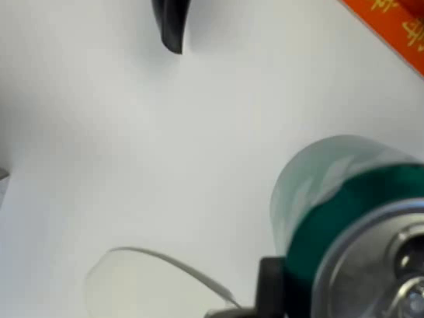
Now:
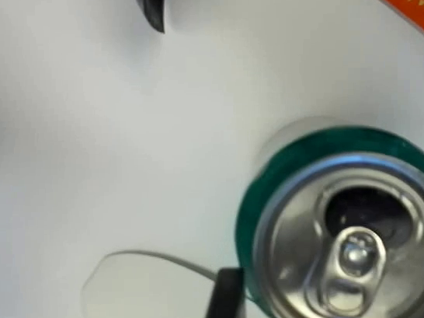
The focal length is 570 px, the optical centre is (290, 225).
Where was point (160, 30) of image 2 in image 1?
[176, 51]
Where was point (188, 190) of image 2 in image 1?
[190, 198]
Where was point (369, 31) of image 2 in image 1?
[370, 70]
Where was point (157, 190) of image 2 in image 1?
[162, 195]
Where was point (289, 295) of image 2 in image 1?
moved
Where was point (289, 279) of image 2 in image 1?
moved
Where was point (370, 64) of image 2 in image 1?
[369, 101]
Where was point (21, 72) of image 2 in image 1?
[51, 76]
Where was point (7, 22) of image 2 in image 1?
[44, 31]
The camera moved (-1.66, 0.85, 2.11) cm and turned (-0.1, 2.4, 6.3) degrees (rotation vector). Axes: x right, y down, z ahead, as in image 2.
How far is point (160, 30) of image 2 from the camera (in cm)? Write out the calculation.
Same point in image 1: (176, 51)
Lens distortion: small
With the camera's turn undone = (176, 51) rotated by (0.1, -2.4, -6.3) degrees = (132, 63)
Shift in y = 63 − 30 = 33 px
Pixels from centre = 63 − 225 = -162 px
Depth = (focal length × move down − pixels from centre × move ahead) ÷ shift = (570 × 0.85 − (-162) × 2.11) ÷ 33 = (484.5 − (-341.82)) ÷ 33 = 826.32 ÷ 33 = 25.0 cm
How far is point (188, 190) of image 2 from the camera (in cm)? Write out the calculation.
Same point in image 1: (190, 198)
Lens distortion: small
With the camera's turn undone = (190, 198) rotated by (0.1, -2.4, -6.3) degrees = (163, 209)
Shift in x = 163 − 188 = -25 px
Pixels from centre = 163 − 290 = -127 px
Depth = (focal length × move right − pixels from centre × move ahead) ÷ shift = (570 × (-1.66) − (-127) × 2.11) ÷ (-25) = (-946.2 − (-267.97)) ÷ (-25) = -678.23 ÷ (-25) = 27.1 cm
